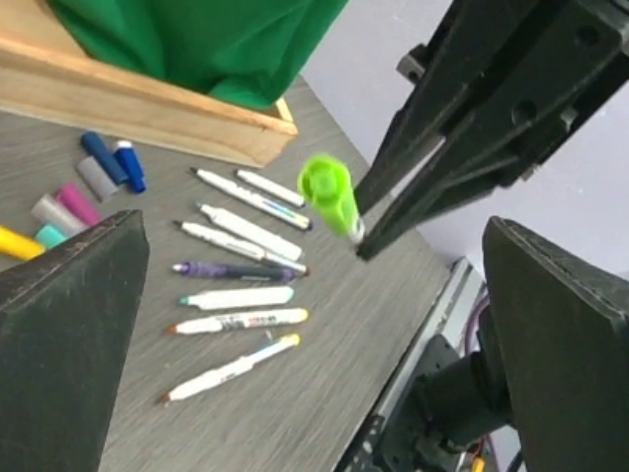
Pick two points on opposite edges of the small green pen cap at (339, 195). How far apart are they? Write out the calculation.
Physical size ~ 1.0 cm
Edge pixels: (317, 212), (352, 186)
Apparent size = sqrt((352 - 317)**2 + (212 - 186)**2) = 44 px
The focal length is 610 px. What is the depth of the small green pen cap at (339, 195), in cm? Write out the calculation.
Distance from the camera = focal length * physical size / apparent size = 610 * 1.0 / 44 = 13.9 cm
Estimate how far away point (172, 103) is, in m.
0.45
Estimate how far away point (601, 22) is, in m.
0.20
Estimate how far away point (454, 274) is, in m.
0.76
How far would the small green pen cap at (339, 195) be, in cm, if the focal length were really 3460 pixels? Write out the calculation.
Distance from the camera = focal length * physical size / apparent size = 3460 * 1.0 / 44 = 78.6 cm
